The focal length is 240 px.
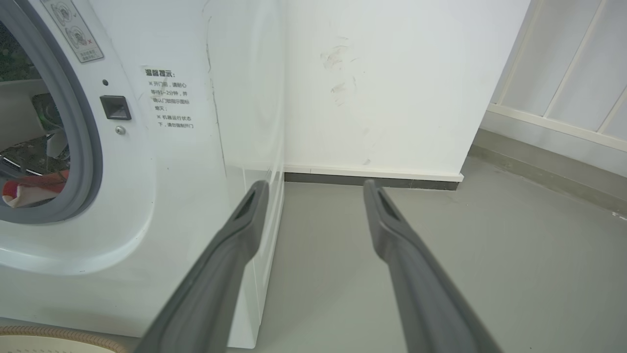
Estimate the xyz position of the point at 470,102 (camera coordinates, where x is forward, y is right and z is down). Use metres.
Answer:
(0.809, 0.537, -0.243)

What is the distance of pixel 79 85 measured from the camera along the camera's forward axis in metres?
0.210

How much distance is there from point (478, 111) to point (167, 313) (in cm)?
101.0

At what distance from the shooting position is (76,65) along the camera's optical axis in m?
0.198

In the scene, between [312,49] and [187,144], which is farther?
[312,49]

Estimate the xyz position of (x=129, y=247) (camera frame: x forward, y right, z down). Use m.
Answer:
(0.307, -0.237, 0.095)

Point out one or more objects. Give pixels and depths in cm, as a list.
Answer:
- grey gasket [85, 147]: 23.8 cm
- white wall [392, 73]: 77.1 cm

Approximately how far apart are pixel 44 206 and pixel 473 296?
848 millimetres

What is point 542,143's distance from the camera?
1.261 metres

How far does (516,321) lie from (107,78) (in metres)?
0.854

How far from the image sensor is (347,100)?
82.5 centimetres

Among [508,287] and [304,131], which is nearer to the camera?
[508,287]

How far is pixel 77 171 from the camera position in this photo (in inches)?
10.03

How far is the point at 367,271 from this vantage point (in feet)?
2.140

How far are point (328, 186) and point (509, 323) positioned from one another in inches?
26.13

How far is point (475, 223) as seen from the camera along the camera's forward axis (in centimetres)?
84.0

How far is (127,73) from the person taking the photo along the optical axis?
18.2 cm
